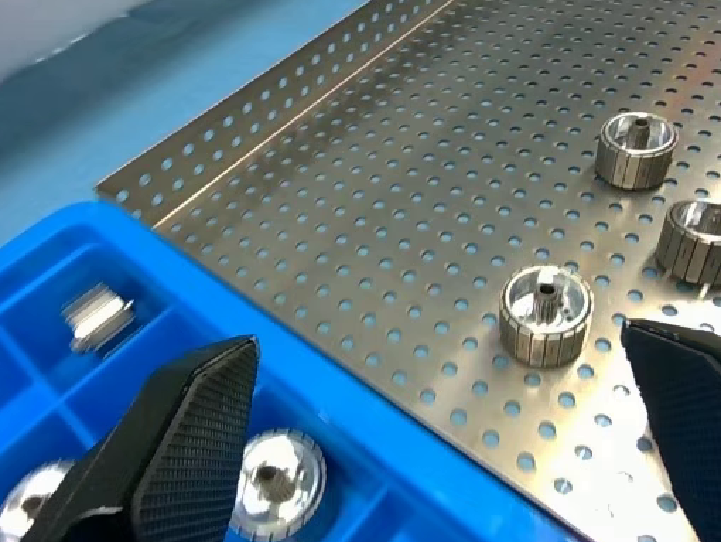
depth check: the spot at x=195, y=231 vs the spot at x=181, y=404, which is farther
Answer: the spot at x=195, y=231
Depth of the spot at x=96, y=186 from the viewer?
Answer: 30.6 centimeters
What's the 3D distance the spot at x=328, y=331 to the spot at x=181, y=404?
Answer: 19.1 centimeters
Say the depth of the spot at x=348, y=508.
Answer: 20.2 centimeters
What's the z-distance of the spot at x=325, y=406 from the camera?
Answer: 17.1 centimeters
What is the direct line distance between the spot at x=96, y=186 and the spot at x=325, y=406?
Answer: 20.8 centimeters
